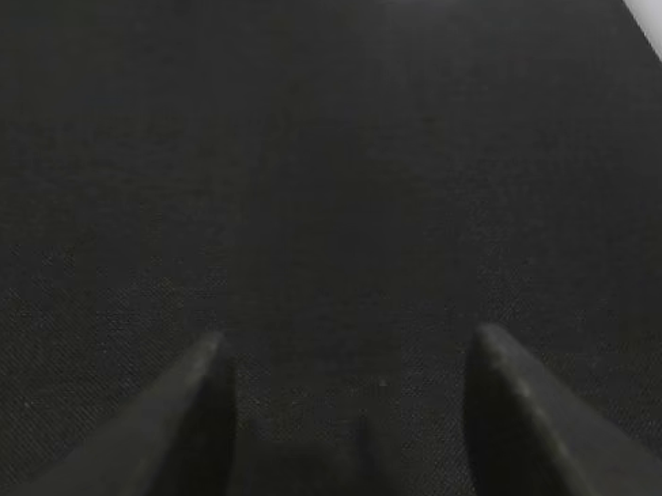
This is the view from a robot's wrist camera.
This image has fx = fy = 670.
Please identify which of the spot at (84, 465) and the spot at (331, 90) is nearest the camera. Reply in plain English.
It looks like the spot at (84, 465) is nearer.

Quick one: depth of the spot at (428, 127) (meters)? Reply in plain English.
Approximately 0.395 metres.

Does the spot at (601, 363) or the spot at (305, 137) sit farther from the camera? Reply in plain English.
It's the spot at (305, 137).

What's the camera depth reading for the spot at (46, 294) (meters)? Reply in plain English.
Approximately 0.323 metres.

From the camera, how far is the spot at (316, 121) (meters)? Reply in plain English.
Depth: 0.397 metres.

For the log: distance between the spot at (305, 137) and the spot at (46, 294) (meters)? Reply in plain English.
It's about 0.160 metres.

